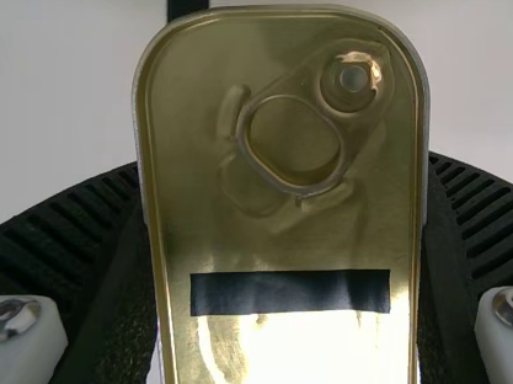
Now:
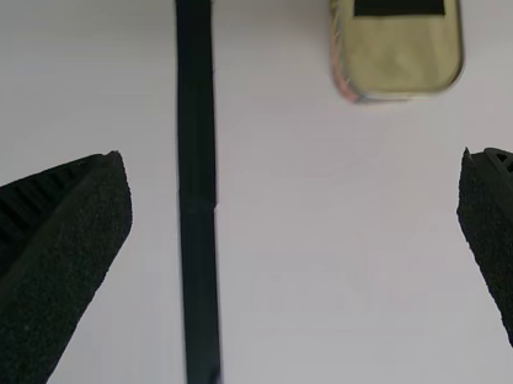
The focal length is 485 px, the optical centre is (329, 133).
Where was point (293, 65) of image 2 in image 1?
hidden
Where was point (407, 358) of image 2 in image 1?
hidden
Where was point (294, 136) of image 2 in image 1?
hidden
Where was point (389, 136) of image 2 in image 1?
hidden
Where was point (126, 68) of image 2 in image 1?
[111, 44]
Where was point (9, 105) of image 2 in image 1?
out of view
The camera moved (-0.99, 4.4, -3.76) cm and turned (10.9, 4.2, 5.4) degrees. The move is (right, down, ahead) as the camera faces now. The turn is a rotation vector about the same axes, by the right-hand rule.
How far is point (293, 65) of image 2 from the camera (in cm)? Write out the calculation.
Match in image 1: hidden, so can't triangulate
Depth ≈ 25.5 cm
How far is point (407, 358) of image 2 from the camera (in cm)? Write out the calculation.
Match in image 1: hidden, so can't triangulate
Depth ≈ 25.4 cm
